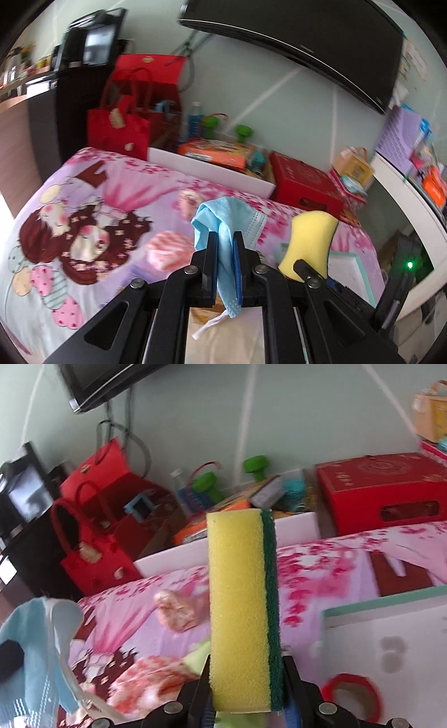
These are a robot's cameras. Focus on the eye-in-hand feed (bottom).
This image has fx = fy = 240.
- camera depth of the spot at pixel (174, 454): 28.4 inches
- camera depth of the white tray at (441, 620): 6.9 inches
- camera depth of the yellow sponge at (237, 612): 3.7 inches
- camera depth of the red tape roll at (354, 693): 6.2 inches
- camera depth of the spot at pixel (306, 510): 20.8 inches
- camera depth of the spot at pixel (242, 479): 28.5 inches
